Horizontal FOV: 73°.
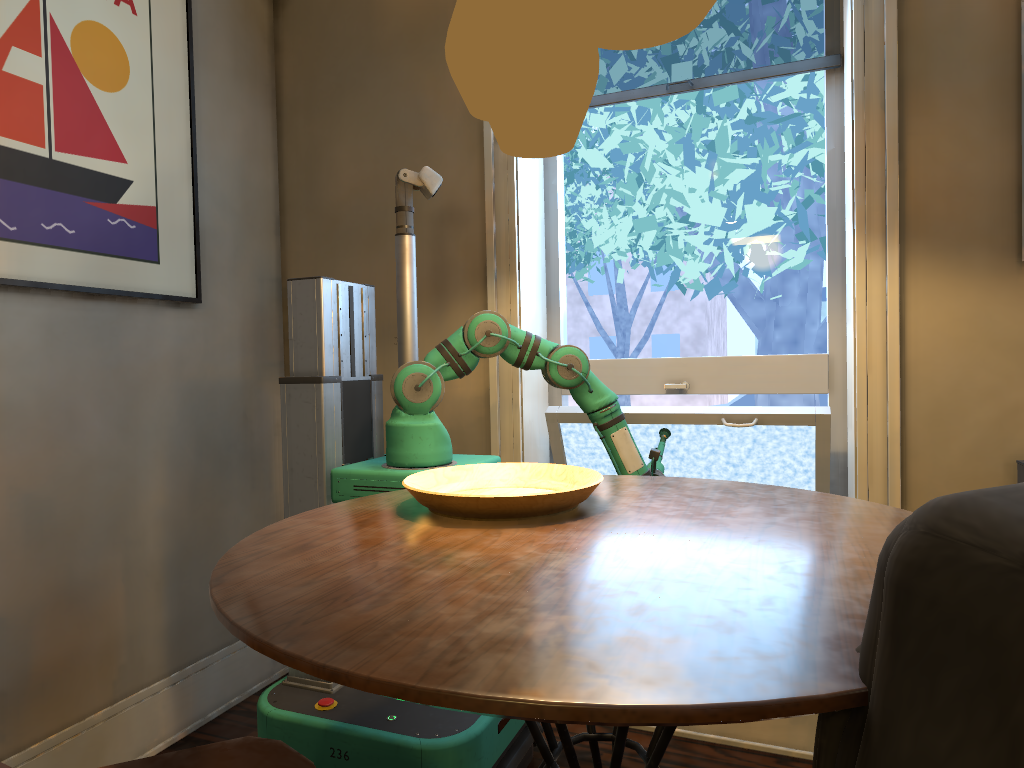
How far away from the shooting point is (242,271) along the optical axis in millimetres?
2120

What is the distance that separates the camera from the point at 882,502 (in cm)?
163.1

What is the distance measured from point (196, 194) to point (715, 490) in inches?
62.62

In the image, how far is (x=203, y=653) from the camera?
1.965 meters

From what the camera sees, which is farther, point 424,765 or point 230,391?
point 230,391

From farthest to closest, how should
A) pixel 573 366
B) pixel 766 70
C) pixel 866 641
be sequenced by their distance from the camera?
pixel 766 70 > pixel 573 366 > pixel 866 641

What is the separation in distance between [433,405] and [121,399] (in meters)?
0.825

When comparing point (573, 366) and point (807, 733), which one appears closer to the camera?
point (573, 366)

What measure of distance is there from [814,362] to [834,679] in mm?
1516

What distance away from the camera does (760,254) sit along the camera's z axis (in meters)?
5.662

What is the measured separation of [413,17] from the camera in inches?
81.35

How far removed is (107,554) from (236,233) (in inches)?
38.43

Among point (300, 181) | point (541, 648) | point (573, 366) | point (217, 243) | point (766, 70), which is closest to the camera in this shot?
point (541, 648)

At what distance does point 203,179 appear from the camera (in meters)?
1.983

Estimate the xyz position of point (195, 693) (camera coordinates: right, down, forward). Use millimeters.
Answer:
(-879, 859, 1919)

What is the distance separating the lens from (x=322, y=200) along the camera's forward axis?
2211 mm

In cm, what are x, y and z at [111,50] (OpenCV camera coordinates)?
(-98.4, -81.9, 169.9)

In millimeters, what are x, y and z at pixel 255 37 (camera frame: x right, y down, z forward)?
(-810, -1094, 2183)

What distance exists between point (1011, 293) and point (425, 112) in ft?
5.201

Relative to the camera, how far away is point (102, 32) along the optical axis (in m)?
1.677

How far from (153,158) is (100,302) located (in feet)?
1.363

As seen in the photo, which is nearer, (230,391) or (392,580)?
(392,580)

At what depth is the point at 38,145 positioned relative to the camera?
1.531 meters
